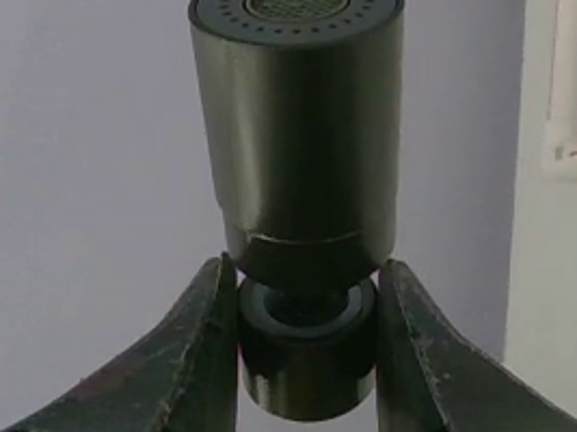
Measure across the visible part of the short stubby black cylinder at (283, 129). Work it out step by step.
Actual size ≈ 2.5 cm
Edges: (208, 129), (398, 129)
Size in the image = 398 - 208 = 190 px
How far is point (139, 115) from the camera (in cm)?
75.4
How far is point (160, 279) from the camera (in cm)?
73.7
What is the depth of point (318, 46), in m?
0.100
